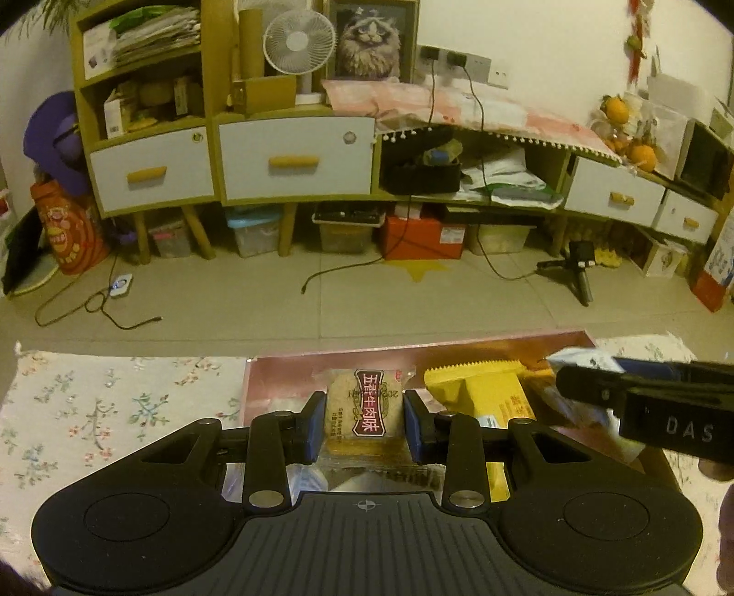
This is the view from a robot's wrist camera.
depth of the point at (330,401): 137 mm
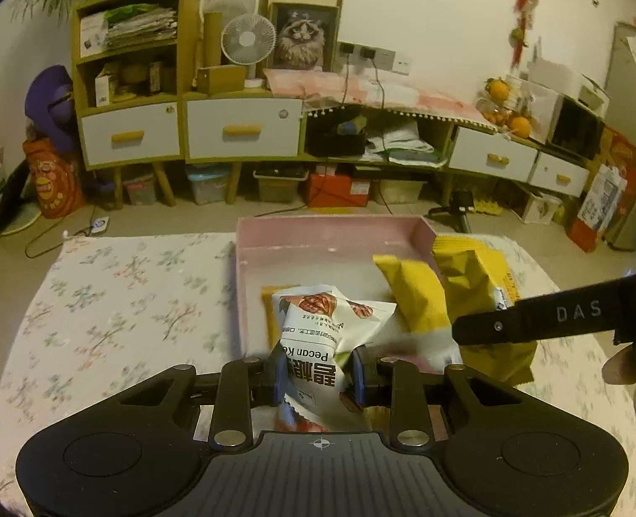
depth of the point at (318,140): 983 mm
